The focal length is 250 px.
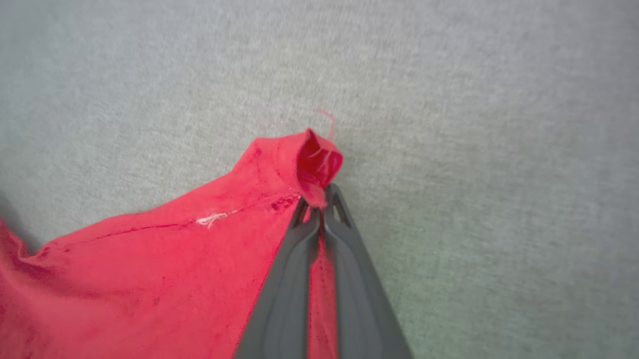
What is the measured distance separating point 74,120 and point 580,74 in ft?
1.056

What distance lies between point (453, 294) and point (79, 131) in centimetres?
26.1

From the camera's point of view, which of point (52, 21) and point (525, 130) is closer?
point (525, 130)

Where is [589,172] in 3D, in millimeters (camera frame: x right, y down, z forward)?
(127, -2, 108)

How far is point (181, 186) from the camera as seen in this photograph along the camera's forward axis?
0.145m

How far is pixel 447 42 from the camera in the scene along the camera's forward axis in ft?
0.435

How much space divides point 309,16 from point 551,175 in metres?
0.159

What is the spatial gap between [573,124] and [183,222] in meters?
0.207

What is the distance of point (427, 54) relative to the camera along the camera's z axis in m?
0.133

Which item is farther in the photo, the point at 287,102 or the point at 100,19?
the point at 100,19

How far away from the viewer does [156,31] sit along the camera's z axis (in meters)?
0.176

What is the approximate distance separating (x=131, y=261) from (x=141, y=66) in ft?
0.441

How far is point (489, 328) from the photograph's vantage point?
0.106 metres

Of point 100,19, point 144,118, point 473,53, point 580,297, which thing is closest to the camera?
point 580,297

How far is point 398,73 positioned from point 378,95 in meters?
0.017

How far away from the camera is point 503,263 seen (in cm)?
10.9

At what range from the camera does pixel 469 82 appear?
12.6 cm

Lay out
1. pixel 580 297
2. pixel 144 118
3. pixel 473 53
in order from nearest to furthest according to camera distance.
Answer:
pixel 580 297 → pixel 473 53 → pixel 144 118

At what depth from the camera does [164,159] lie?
151 millimetres

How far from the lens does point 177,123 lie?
0.507ft

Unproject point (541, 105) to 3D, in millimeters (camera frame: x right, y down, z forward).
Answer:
(111, -35, 117)

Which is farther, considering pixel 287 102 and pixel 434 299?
pixel 287 102

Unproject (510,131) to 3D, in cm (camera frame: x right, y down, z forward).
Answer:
(9.5, -2.2, 11.8)
